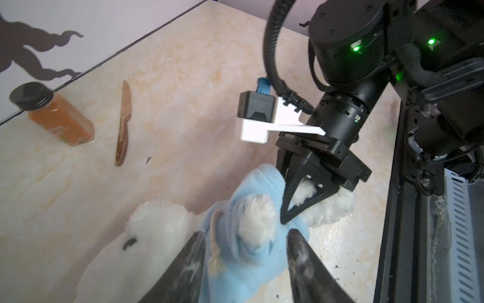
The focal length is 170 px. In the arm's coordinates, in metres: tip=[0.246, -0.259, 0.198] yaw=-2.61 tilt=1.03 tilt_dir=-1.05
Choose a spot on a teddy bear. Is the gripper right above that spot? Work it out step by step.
Teddy bear: pixel (246, 259)
Where the gripper would land: (242, 246)
Gap right in the image ≈ 0.003 m
Gap up in the image ≈ -0.007 m
Image right, in the arm's axes = (cos(yaw), sin(yaw)) = (cos(-2.61), sin(-2.61)) = (-0.862, -0.507)
Image up, in the arm's axes = (-sin(yaw), cos(yaw)) = (0.507, -0.862)
Move = gap right × image right + gap up × image up = 0.003 × (-0.862, -0.507) + (-0.007) × (0.507, -0.862) = (-0.006, 0.005) m
Goal = tip + move = (0.246, -0.259) + (-0.006, 0.005) = (0.240, -0.254) m
Distance to move = √((-0.006)² + 0.005²) = 0.008 m
Lined up (within 0.02 m)? 0.008 < 0.02, so yes
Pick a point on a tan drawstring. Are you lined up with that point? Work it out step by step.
Tan drawstring: pixel (215, 262)
Where the gripper would land: (242, 246)
Gap right in the image ≈ -0.021 m
Gap up in the image ≈ -0.008 m
Image right, in the arm's axes = (cos(yaw), sin(yaw)) = (cos(-2.61), sin(-2.61)) = (-0.862, -0.507)
Image up, in the arm's axes = (-sin(yaw), cos(yaw)) = (0.507, -0.862)
Move = gap right × image right + gap up × image up = -0.021 × (-0.862, -0.507) + (-0.008) × (0.507, -0.862) = (0.014, 0.018) m
Goal = tip + move = (0.246, -0.259) + (0.014, 0.018) = (0.260, -0.241) m
Distance to move = √(0.014² + 0.018²) = 0.023 m
Lined up (within 0.02 m)? 0.023 ≥ 0.02, so no
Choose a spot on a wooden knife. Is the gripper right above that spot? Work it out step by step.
Wooden knife: pixel (121, 148)
Where the gripper would land: (242, 246)
Gap right in the image ≈ -0.226 m
Gap up in the image ≈ 0.161 m
Image right, in the arm's axes = (cos(yaw), sin(yaw)) = (cos(-2.61), sin(-2.61)) = (-0.862, -0.507)
Image up, in the arm's axes = (-sin(yaw), cos(yaw)) = (0.507, -0.862)
Move = gap right × image right + gap up × image up = -0.226 × (-0.862, -0.507) + 0.161 × (0.507, -0.862) = (0.276, -0.024) m
Goal = tip + move = (0.246, -0.259) + (0.276, -0.024) = (0.522, -0.283) m
Distance to move = √(0.276² + (-0.024)²) = 0.277 m
Lined up (within 0.02 m)? 0.277 ≥ 0.02, so no
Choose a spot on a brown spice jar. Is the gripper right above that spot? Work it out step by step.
Brown spice jar: pixel (49, 109)
Where the gripper would land: (242, 246)
Gap right in the image ≈ -0.292 m
Gap up in the image ≈ 0.175 m
Image right, in the arm's axes = (cos(yaw), sin(yaw)) = (cos(-2.61), sin(-2.61)) = (-0.862, -0.507)
Image up, in the arm's axes = (-sin(yaw), cos(yaw)) = (0.507, -0.862)
Move = gap right × image right + gap up × image up = -0.292 × (-0.862, -0.507) + 0.175 × (0.507, -0.862) = (0.340, -0.003) m
Goal = tip + move = (0.246, -0.259) + (0.340, -0.003) = (0.586, -0.262) m
Distance to move = √(0.340² + (-0.003)²) = 0.340 m
Lined up (within 0.02 m)? 0.340 ≥ 0.02, so no
